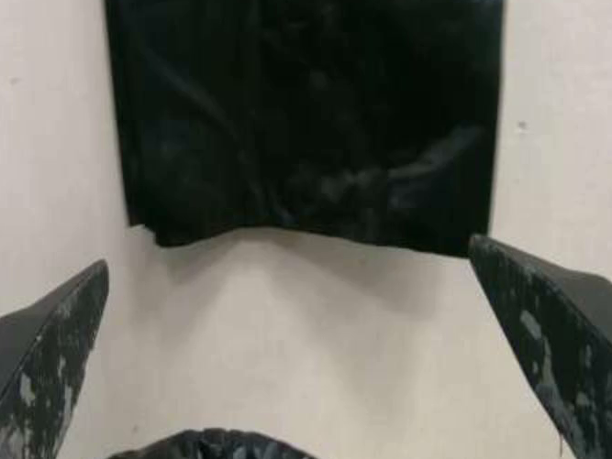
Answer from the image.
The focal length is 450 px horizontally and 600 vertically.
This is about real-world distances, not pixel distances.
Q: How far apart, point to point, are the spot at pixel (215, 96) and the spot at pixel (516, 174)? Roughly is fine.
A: approximately 265mm
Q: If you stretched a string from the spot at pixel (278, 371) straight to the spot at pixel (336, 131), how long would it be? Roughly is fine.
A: approximately 227mm
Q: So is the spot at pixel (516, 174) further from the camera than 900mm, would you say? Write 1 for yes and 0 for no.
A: 0
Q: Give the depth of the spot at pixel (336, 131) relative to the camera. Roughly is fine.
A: approximately 366mm
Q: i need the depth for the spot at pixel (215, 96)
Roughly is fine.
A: approximately 373mm
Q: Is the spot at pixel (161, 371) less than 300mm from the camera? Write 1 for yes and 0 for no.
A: 0
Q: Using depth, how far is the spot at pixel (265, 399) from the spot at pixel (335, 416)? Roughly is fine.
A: approximately 79mm
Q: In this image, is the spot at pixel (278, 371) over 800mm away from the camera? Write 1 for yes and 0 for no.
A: 0
